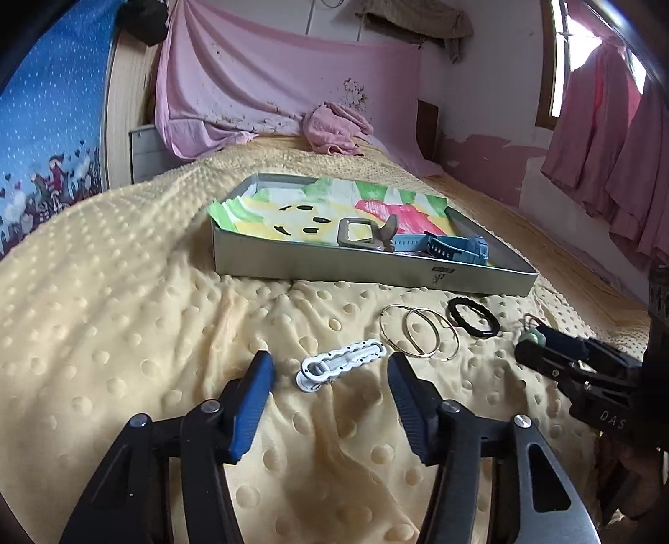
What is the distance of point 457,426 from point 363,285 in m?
0.14

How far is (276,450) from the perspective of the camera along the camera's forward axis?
0.09 meters

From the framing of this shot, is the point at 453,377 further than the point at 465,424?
Yes

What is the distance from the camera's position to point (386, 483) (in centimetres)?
8.6

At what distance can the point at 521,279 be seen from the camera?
8.92 inches

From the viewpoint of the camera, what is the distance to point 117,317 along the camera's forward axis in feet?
0.37

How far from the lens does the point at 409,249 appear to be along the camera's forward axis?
0.27m

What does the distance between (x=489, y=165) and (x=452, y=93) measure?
69.8 centimetres

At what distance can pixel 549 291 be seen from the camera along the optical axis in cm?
28.9

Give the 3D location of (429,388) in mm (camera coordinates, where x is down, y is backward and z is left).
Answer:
(36, -86, -37)

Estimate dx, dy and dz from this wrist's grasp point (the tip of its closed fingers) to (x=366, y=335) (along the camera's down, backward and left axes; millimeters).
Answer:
(-9, -16, -21)

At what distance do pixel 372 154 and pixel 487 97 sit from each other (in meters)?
0.91

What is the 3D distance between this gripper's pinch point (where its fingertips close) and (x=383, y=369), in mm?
29

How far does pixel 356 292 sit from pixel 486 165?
58.90 inches

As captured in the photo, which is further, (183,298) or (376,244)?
(376,244)

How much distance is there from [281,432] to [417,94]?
6.487 feet

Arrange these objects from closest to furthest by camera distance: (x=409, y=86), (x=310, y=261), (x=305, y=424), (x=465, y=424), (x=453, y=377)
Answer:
1. (x=465, y=424)
2. (x=305, y=424)
3. (x=453, y=377)
4. (x=310, y=261)
5. (x=409, y=86)

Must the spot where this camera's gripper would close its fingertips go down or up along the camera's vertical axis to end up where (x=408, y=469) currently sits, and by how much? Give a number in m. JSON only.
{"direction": "down", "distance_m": 0.046}

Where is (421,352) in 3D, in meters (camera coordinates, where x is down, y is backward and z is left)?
(0.037, -0.145, -0.054)

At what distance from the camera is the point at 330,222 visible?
0.989ft

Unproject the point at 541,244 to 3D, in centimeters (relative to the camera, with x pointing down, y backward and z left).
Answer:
(-17.2, -68.9, -76.1)

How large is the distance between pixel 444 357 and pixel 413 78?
1.94 metres

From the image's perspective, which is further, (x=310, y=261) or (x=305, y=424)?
(x=310, y=261)

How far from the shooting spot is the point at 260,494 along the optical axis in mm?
73

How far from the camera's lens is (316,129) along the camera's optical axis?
1011 mm

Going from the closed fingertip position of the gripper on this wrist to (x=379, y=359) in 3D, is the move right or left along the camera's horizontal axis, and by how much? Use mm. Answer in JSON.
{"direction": "right", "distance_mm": 27}

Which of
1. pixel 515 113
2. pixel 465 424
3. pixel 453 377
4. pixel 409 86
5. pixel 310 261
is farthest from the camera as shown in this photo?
pixel 409 86
